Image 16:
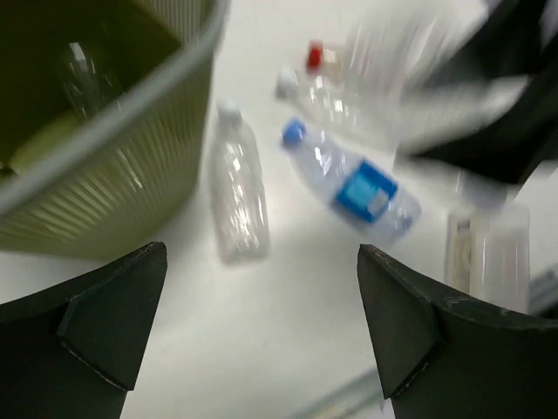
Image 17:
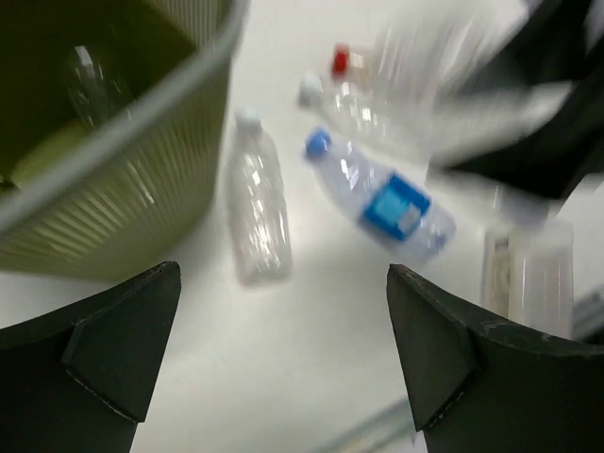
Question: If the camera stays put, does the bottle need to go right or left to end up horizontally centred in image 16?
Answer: left

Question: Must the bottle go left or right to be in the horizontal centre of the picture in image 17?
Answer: left

